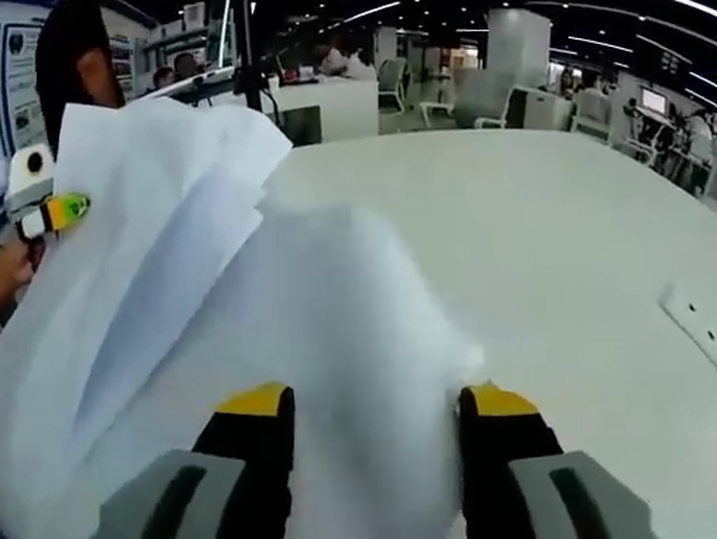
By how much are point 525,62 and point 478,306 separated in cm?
672.1

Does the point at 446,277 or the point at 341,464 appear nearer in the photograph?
the point at 341,464

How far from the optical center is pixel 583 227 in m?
0.23

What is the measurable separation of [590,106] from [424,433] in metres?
3.54

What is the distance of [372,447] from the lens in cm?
10.7

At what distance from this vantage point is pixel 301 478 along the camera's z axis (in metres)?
0.10

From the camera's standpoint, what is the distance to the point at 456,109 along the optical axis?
188.4cm

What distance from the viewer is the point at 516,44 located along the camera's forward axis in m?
4.10

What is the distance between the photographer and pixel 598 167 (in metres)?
0.39

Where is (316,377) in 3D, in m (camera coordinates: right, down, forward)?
(-0.021, 0.052, 0.136)

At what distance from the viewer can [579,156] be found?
43.0 cm

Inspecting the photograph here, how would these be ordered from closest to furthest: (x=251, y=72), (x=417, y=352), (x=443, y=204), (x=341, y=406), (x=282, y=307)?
1. (x=341, y=406)
2. (x=417, y=352)
3. (x=282, y=307)
4. (x=443, y=204)
5. (x=251, y=72)

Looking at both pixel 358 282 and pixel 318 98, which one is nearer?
pixel 358 282

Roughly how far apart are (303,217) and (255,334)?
0.13 metres

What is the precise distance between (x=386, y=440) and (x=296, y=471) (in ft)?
0.13

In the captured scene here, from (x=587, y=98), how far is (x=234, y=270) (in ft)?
11.71

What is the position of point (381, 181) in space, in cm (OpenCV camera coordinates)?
(2.4, -9.4, 30.8)

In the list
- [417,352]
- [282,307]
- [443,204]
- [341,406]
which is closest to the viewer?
[341,406]

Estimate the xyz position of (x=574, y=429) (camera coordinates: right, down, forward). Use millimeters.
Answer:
(99, 77, 97)

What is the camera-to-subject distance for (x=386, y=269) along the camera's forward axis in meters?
0.20

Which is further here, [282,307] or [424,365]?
[282,307]

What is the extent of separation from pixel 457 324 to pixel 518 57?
6.73m

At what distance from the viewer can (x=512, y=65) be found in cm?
444.4
